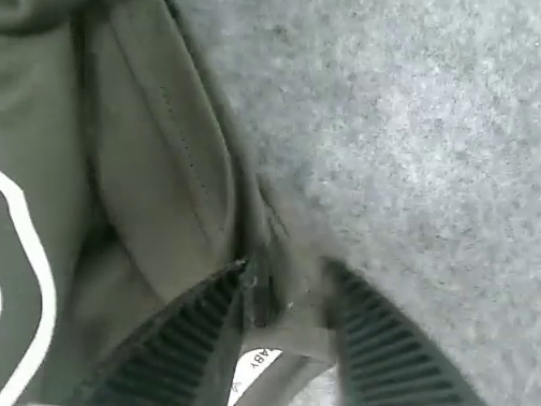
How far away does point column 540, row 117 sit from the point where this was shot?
0.191 m or so.

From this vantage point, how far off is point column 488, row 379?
About 0.198 m from the camera.

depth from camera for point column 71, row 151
0.149 m or so.

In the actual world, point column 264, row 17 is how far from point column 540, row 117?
Roughly 0.116 m in a straight line.

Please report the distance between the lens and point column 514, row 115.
Maybe 0.190 m.

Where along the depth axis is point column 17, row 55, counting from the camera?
Looks like 0.144 m.

